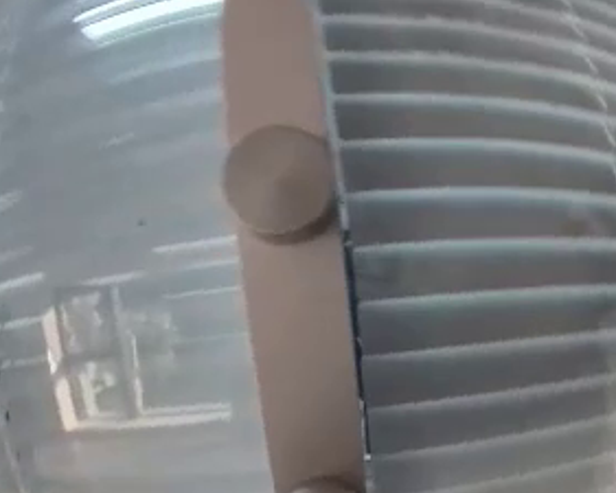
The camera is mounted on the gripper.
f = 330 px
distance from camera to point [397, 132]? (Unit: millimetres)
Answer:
149 mm
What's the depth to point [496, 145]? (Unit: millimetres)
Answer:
149 mm
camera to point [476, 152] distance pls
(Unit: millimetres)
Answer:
148 mm
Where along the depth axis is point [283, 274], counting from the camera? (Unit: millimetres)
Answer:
105 mm
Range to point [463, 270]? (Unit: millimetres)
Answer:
138 mm
